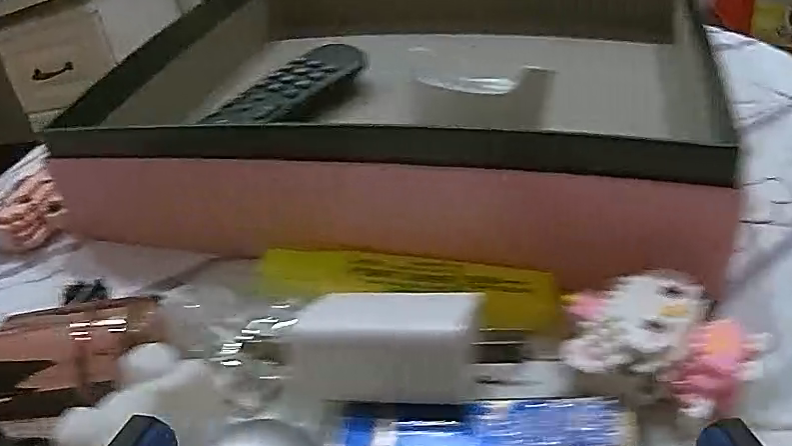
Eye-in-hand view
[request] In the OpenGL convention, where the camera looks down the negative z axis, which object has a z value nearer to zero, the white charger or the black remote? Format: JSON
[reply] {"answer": "the white charger"}
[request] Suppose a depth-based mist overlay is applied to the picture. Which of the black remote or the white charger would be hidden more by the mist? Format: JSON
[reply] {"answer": "the black remote"}
